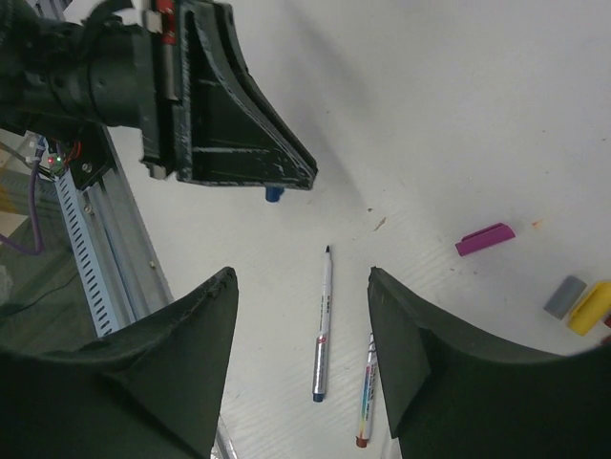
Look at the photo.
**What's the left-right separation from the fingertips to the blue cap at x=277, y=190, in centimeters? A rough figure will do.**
2 cm to the left.

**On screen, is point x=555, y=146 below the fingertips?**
No.

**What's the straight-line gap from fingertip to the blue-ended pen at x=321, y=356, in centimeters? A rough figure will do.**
Around 20 cm.

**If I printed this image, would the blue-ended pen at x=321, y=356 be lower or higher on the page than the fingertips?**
Lower.

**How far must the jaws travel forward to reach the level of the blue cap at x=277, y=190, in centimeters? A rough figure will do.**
Around 11 cm.

